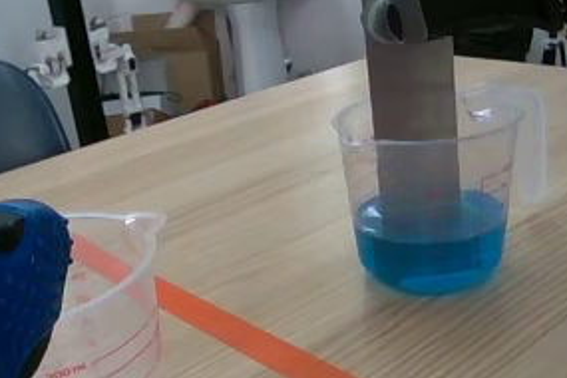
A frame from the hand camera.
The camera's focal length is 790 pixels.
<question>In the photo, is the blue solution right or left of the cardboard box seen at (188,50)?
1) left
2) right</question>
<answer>2</answer>
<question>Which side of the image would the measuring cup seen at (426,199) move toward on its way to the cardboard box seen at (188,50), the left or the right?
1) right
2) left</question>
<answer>2</answer>
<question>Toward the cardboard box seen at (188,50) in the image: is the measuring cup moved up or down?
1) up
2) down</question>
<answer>1</answer>
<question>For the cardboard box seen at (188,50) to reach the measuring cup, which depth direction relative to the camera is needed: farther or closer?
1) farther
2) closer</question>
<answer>2</answer>
